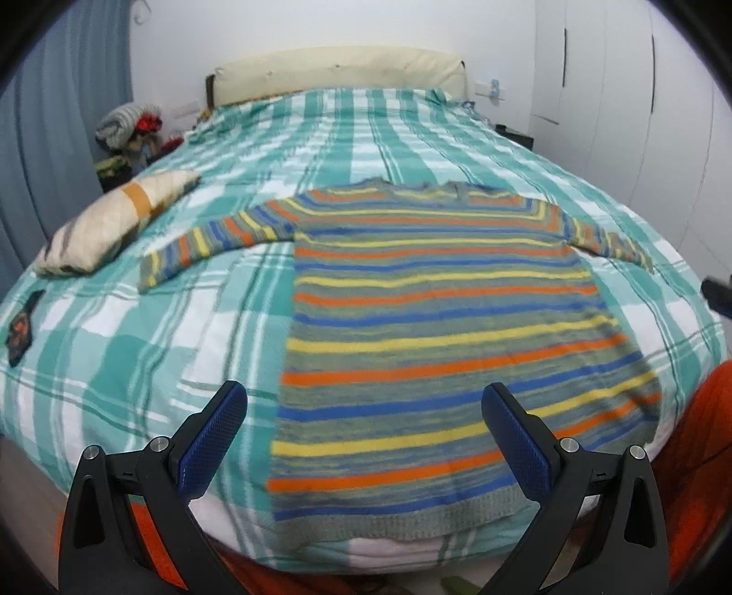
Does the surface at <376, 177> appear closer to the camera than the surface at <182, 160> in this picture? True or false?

True

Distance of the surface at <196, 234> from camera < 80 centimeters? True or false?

True

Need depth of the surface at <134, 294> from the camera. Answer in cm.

About 28.3 centimeters

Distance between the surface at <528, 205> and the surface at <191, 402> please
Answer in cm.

About 57.4 centimeters

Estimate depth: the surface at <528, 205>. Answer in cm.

About 44.0 centimeters

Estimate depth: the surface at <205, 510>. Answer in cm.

About 15.9 centimeters

